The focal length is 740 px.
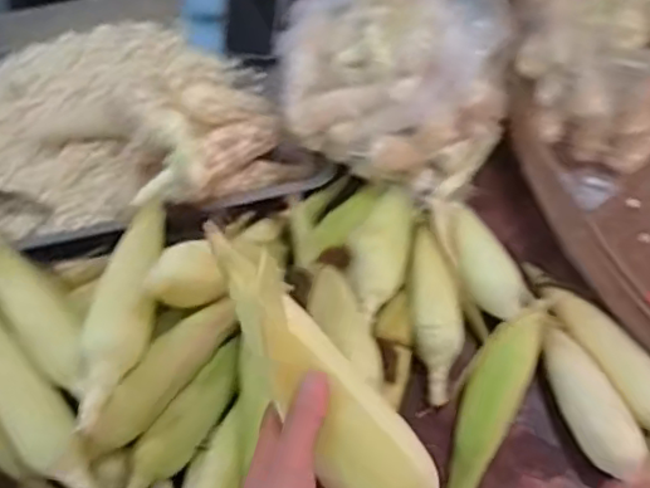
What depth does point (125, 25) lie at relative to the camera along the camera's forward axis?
1.106 m

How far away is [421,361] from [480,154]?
260 mm

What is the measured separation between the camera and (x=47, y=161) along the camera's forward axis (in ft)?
3.188

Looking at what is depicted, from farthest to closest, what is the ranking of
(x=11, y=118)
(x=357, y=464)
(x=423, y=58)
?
(x=11, y=118)
(x=423, y=58)
(x=357, y=464)

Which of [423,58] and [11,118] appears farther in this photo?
[11,118]

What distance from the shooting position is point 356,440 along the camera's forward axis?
1.334 ft

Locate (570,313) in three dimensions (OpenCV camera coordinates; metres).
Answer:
(0.266, 0.077, 0.788)

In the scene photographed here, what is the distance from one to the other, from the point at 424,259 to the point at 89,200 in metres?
0.429

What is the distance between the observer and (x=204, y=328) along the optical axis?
70.5cm

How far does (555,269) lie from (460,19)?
326 millimetres

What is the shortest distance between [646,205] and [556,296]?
0.707 feet

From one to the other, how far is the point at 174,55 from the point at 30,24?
215 mm

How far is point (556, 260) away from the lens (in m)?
0.908

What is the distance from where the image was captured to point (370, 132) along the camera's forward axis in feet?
2.776

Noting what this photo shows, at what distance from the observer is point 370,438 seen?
408mm

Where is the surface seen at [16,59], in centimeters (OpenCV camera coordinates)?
(-42.3, -25.1, 106.5)

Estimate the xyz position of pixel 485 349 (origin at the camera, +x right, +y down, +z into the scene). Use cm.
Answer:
(16.9, 11.0, 75.9)

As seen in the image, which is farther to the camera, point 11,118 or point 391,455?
point 11,118

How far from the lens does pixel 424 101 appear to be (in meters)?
0.835

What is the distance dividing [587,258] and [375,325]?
0.237 metres

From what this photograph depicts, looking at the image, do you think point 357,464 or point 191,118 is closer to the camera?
point 357,464

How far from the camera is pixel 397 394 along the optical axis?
746mm

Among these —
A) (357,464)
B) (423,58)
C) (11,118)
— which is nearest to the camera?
(357,464)
